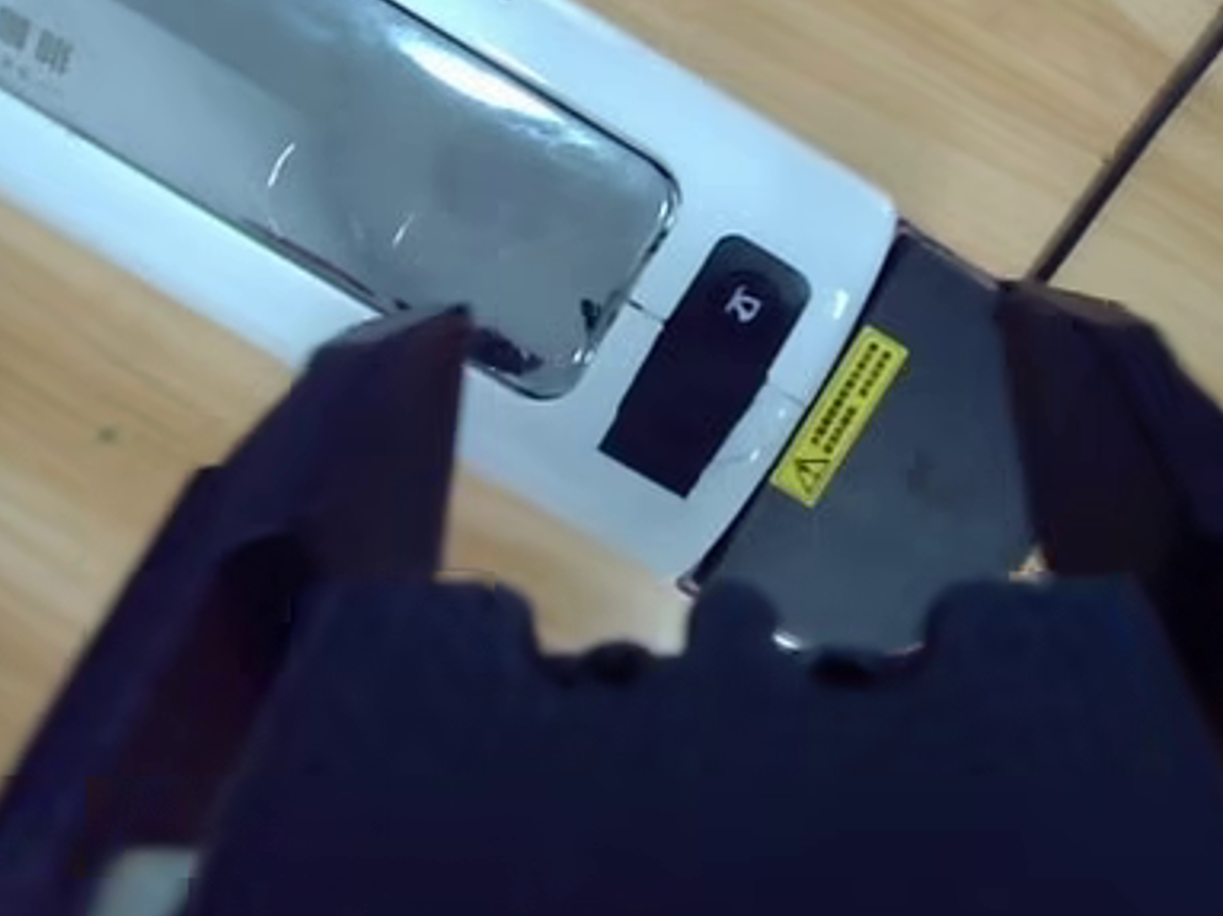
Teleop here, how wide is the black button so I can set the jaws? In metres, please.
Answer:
Roughly 0.021 meters.
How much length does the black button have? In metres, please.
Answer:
I'd guess 0.048 meters.
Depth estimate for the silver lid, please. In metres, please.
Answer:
It's 0.171 meters away.
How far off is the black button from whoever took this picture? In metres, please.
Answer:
About 0.174 meters from the camera.
